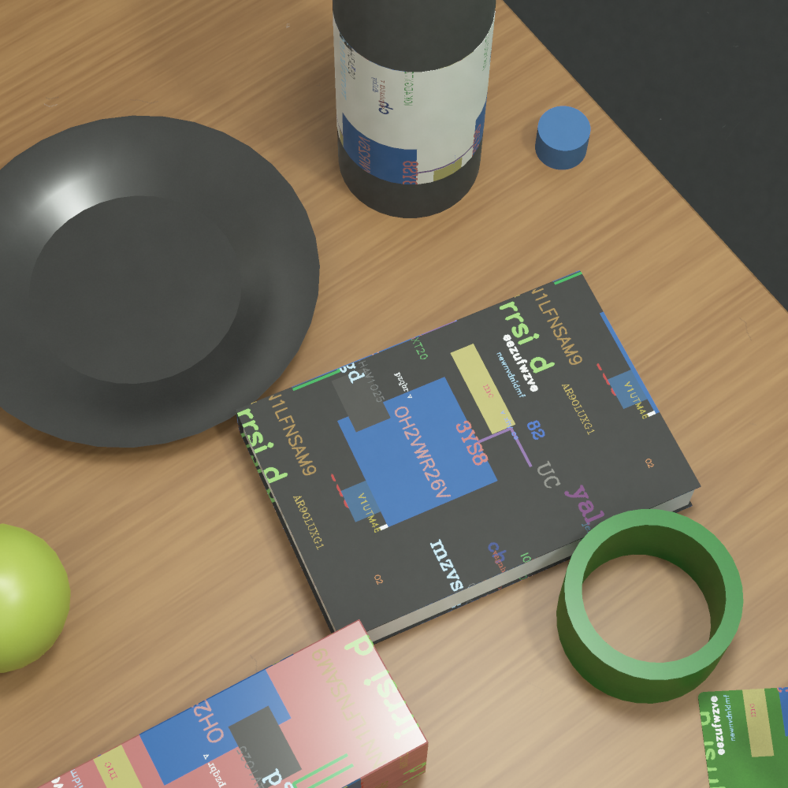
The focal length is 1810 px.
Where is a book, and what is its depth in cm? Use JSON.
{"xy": [462, 458], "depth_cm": 100.1}
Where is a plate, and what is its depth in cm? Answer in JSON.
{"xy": [147, 280], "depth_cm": 107.5}
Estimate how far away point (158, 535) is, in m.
1.013
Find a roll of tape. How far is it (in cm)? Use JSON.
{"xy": [674, 548], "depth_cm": 99.0}
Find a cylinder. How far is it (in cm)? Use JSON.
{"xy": [562, 137], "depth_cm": 109.7}
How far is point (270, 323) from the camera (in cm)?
105.5
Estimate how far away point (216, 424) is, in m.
1.019
